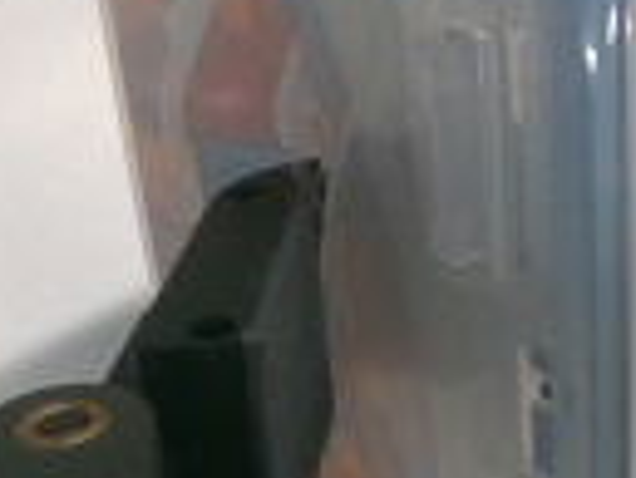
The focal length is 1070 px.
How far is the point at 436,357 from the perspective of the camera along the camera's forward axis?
0.12m

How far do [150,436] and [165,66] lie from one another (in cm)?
8.5

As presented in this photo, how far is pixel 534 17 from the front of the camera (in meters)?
0.10

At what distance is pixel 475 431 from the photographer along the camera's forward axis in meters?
0.12

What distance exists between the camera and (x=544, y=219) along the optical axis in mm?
101

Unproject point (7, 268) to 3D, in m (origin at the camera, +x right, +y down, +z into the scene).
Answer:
(-0.055, 0.006, 0.200)

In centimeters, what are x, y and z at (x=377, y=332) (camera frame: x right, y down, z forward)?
(0.8, 1.1, 13.0)

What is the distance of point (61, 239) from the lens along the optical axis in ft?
0.69

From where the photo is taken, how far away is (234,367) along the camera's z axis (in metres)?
0.08

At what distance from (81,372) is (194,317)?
117 mm

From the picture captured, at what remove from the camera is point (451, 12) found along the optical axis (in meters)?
0.10

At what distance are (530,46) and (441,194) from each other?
2.0 centimetres

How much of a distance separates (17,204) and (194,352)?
136 millimetres

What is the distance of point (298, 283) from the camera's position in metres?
0.10

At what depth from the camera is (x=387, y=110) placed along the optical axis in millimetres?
115

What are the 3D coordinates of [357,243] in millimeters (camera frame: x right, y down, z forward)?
(5, 1, 127)
